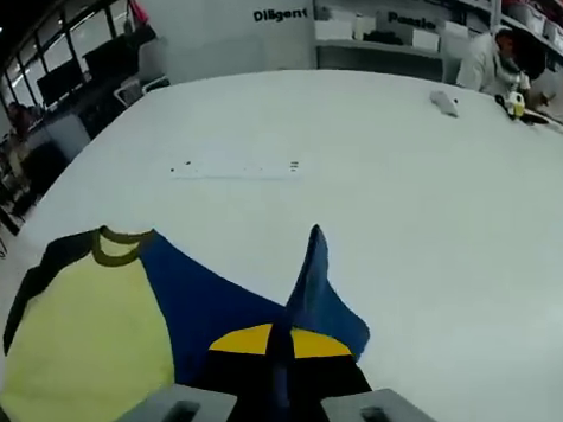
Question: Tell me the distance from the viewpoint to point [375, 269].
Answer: 26.5 centimeters

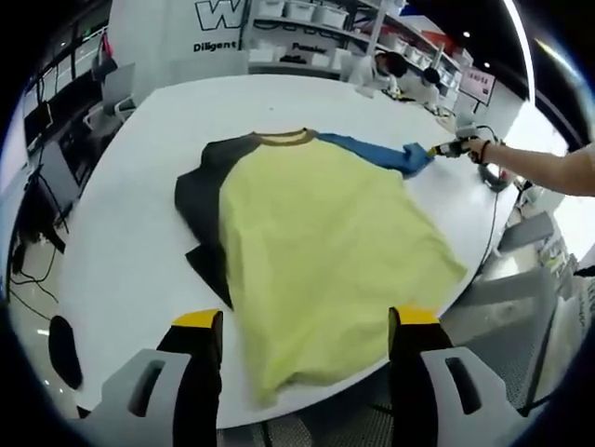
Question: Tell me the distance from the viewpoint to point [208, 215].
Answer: 20.8 centimeters

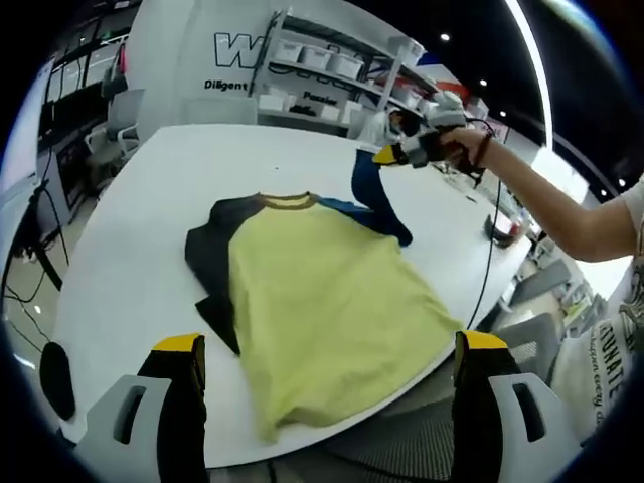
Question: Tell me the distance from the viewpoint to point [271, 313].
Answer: 23.9 centimeters

